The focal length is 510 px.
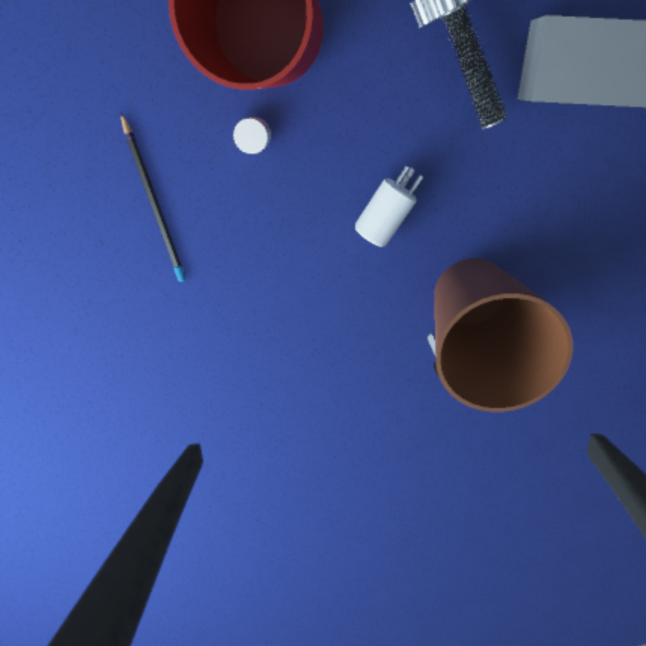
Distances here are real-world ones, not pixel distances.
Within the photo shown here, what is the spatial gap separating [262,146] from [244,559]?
45.8 centimetres

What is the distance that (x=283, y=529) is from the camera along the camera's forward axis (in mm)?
572

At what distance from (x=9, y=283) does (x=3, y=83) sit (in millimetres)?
167

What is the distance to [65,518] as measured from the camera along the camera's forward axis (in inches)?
22.98

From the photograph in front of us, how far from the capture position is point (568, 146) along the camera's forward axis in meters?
0.38

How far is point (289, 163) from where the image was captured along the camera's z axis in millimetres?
397

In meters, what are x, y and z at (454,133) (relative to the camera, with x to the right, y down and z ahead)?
(0.100, -0.145, 0.378)

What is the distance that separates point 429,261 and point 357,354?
10.9 cm

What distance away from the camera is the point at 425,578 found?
59.3 centimetres

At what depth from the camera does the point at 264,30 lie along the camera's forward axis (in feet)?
1.16

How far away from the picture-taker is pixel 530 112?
14.48 inches

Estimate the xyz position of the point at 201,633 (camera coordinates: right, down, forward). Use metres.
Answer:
(-0.150, 0.384, 0.658)

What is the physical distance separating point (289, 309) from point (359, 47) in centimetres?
21.6

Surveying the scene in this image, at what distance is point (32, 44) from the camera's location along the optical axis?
0.37 m
